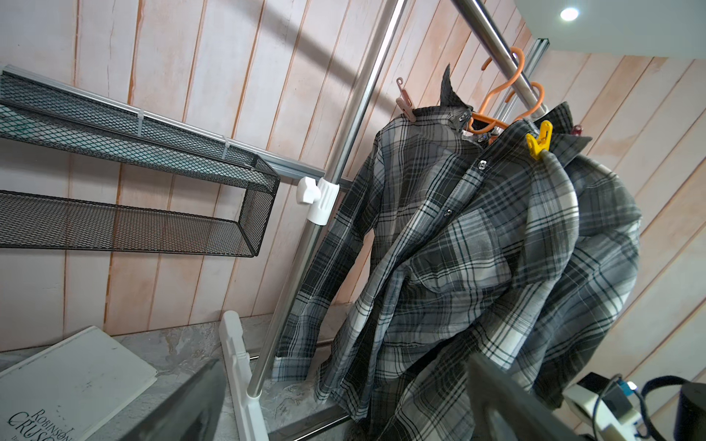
- Okay, the spot at pixel x=629, y=151 versus the yellow clothespin seen at x=538, y=142: which one's closer to the camera? Reply in plain English.
- It's the yellow clothespin seen at x=538, y=142.
- Okay, the spot at pixel x=535, y=27 versus the spot at pixel x=362, y=309: which one's closer to the camera? Reply in plain English.
- It's the spot at pixel x=362, y=309.
- Okay, the spot at pixel x=444, y=314 versus the spot at pixel x=123, y=276: which one's closer to the camera? Reply in plain English.
- It's the spot at pixel x=444, y=314.
- Depth estimate for the spot at pixel x=71, y=377, please. Reply in plain English.
- Depth: 36.3 cm.
- How far into the scene is the spot at pixel x=263, y=41, counting from the camera? Reply in plain English.
- About 39.7 cm.
- What's the straight distance from the yellow clothespin seen at x=538, y=142 over to the spot at pixel x=444, y=314? Reply in plain English.
- 25.0 cm or so.
